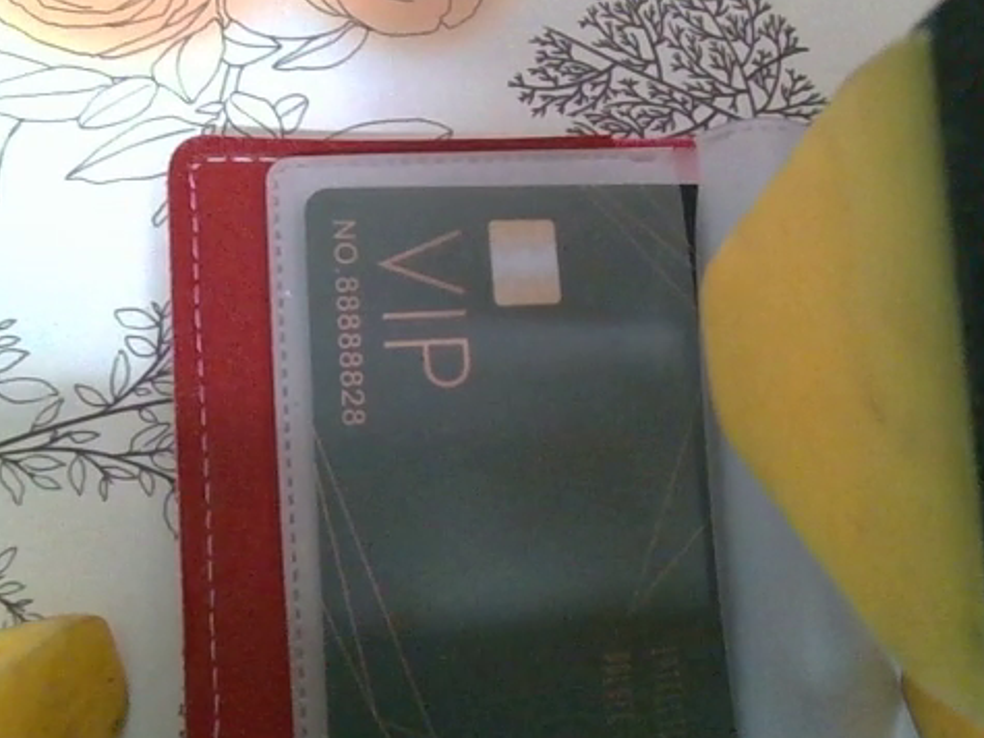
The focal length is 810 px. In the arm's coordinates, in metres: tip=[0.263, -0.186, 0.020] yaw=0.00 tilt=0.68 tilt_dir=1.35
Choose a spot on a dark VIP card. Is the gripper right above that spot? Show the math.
Dark VIP card: at (527, 672)
Going straight down, the gripper lands at: (511, 643)
Error right in the picture ≈ 0.002 m
Error up in the picture ≈ -0.004 m
Picture right, in the arm's axes = (cos(yaw), sin(yaw)) = (cos(0.00), sin(0.00)) = (1.000, 0.000)
Picture up, in the arm's axes = (-sin(yaw), cos(yaw)) = (0.000, 1.000)
Move = error right * picture right + error up * picture up = 0.002 * (1.000, 0.000) + (-0.004) * (0.000, 1.000) = (0.002, -0.004) m
New position = tip + move = (0.263, -0.186) + (0.002, -0.004) = (0.265, -0.190) m
Length of the move = sqrt(0.002^2 + (-0.004)^2) = 0.004 m
Lined up (within 0.02 m)? 0.004 < 0.02, so yes
